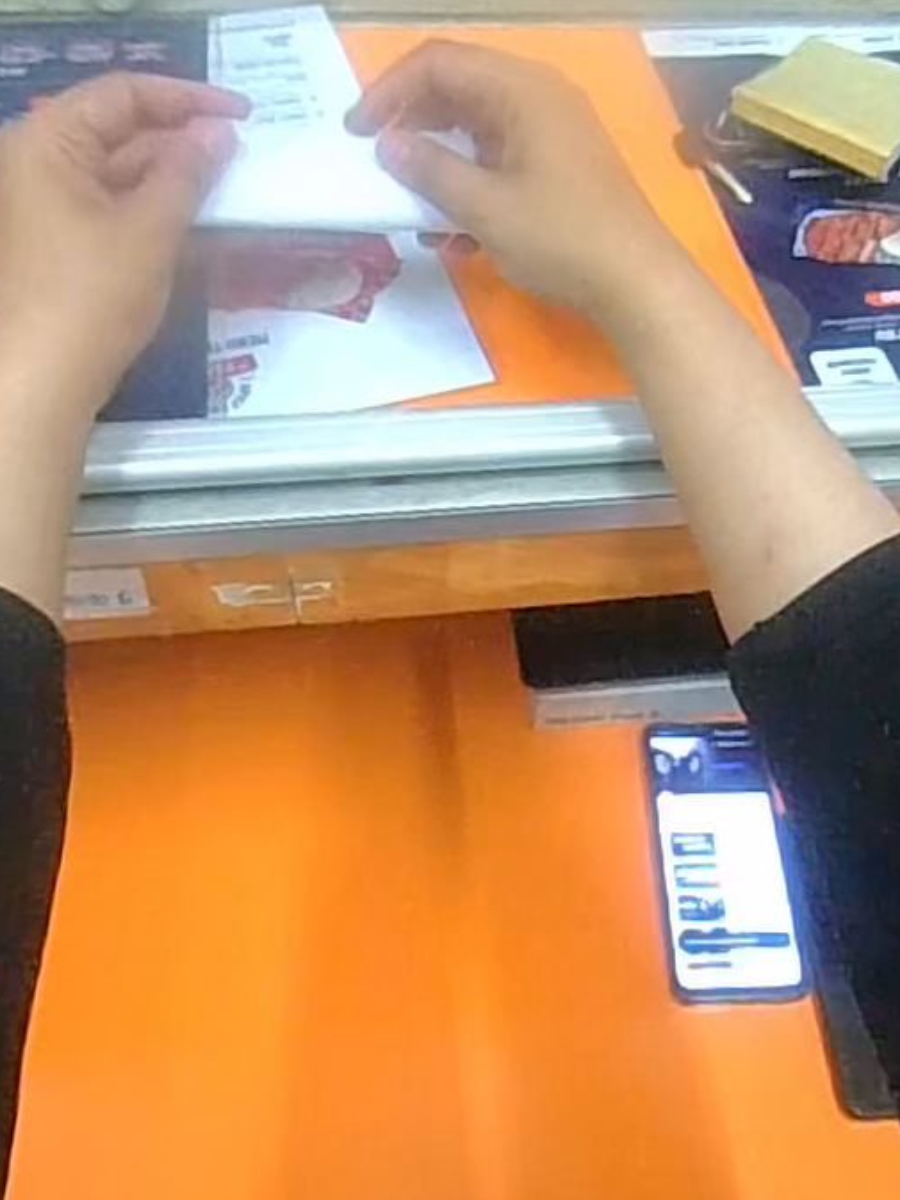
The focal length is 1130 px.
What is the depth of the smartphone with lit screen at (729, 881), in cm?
67.9
